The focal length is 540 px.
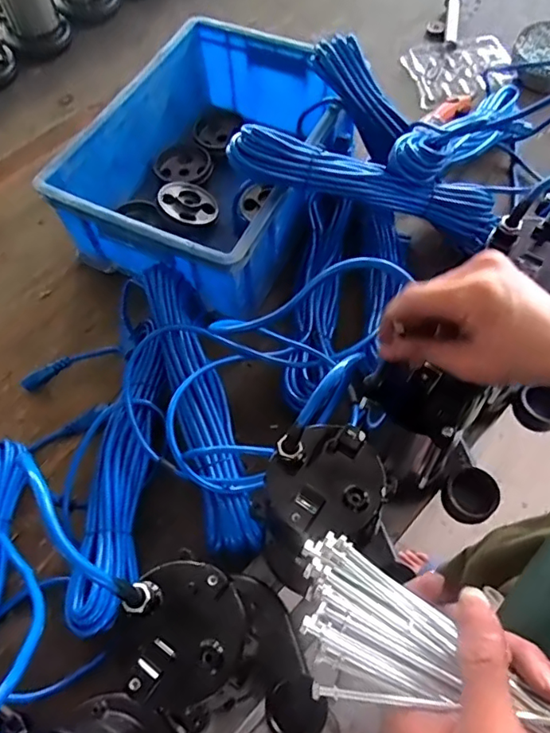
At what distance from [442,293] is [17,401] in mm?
576

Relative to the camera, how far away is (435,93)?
947 mm

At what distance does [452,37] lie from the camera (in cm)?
100.9

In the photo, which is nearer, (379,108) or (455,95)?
(379,108)

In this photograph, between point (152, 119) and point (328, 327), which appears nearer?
point (328, 327)

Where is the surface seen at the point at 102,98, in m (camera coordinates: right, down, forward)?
(-0.317, -0.493, 0.995)

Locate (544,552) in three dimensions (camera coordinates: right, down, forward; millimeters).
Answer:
(244, 168, 486)

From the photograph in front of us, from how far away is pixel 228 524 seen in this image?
22.00 inches

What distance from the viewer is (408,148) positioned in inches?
25.78

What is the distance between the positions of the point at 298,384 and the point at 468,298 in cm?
32.0

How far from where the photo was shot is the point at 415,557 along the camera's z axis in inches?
52.62

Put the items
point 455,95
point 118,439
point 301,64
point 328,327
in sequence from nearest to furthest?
point 118,439
point 328,327
point 301,64
point 455,95

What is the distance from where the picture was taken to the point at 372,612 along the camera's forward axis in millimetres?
277

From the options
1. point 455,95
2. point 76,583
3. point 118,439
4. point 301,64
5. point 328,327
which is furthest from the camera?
point 455,95

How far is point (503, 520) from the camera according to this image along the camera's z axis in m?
1.411

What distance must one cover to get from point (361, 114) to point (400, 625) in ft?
2.060

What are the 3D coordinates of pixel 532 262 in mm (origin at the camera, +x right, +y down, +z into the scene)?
(216, -88, 454)

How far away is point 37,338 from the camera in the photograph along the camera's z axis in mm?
751

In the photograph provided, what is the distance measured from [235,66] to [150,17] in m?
0.397

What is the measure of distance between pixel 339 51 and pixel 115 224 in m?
0.347

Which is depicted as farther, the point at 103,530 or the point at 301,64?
the point at 301,64

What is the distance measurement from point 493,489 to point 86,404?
1.625 ft

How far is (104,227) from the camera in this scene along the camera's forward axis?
2.171 ft
